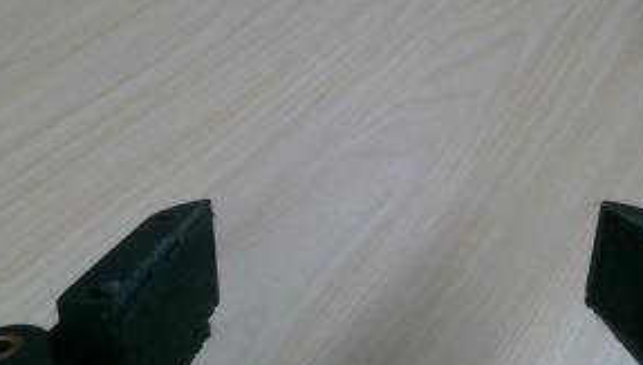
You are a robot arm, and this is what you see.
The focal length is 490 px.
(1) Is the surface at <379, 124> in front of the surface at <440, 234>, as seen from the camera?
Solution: No.
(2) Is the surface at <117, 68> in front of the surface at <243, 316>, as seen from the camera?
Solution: No.
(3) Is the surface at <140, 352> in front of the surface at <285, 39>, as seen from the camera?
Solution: Yes.
